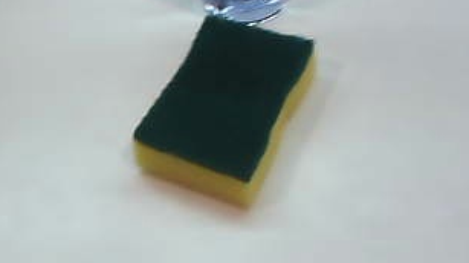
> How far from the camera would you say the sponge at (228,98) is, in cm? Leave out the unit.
38.7
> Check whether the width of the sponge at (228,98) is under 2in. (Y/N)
N
